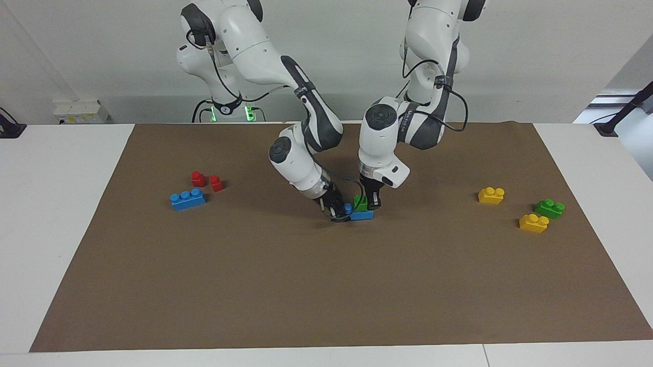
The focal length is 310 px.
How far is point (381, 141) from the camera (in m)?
0.69
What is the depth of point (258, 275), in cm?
88.3
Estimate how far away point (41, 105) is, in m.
1.86
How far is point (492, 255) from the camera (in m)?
0.93
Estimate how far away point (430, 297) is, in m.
0.86
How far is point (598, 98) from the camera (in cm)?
205.9
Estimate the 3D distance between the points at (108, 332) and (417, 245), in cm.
86.1
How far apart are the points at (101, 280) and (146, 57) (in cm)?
127.7
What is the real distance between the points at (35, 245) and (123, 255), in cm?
26.7
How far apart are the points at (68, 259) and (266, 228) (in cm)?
56.5
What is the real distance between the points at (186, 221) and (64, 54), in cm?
136.8
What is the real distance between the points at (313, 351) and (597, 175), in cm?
115.8
